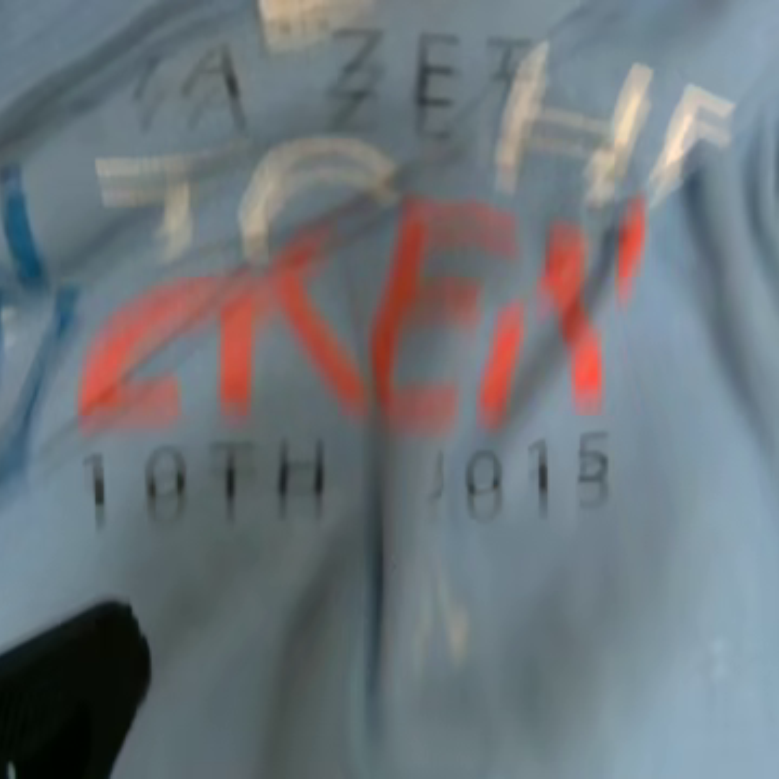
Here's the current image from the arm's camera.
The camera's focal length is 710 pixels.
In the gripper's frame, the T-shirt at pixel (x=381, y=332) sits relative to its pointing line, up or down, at 0.5 cm up.
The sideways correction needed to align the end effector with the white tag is 4.7 cm left.
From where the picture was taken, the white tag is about 17.7 cm away.
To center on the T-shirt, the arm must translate left.
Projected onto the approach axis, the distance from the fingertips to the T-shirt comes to 10.2 cm.
